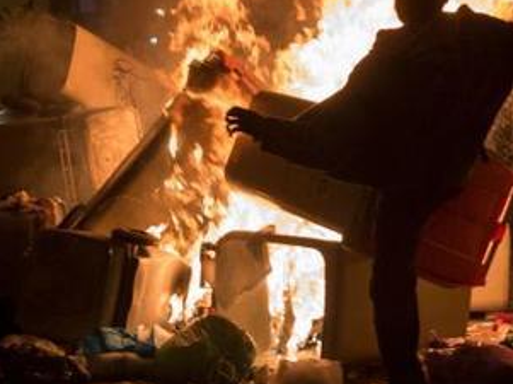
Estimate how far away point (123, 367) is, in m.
7.207
